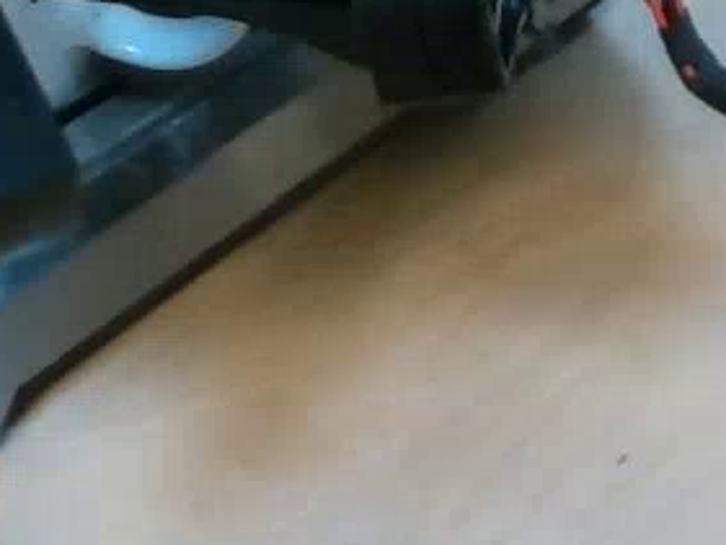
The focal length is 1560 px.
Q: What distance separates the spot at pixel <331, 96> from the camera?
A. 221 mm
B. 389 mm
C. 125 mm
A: B
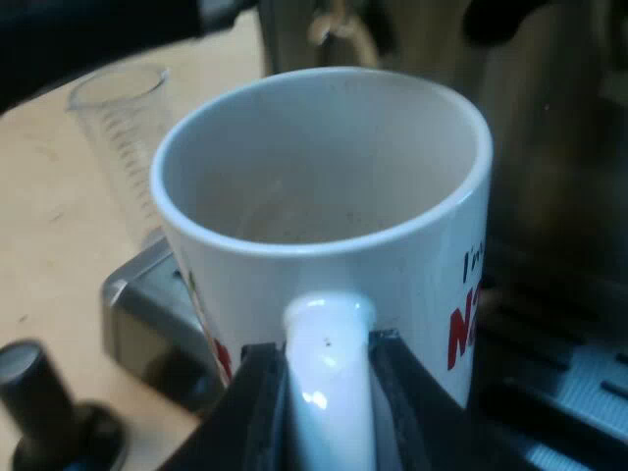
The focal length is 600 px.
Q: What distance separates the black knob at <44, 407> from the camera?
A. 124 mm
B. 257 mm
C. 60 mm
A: B
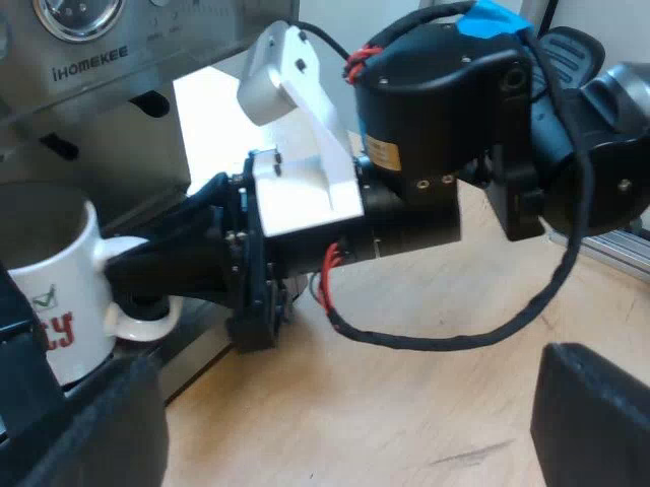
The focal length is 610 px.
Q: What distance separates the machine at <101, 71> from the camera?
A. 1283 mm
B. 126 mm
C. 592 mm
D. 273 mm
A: D
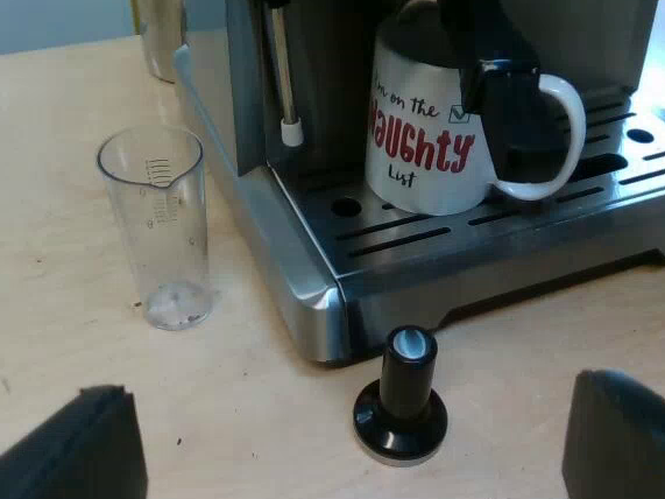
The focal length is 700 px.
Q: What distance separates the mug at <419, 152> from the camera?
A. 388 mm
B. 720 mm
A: A
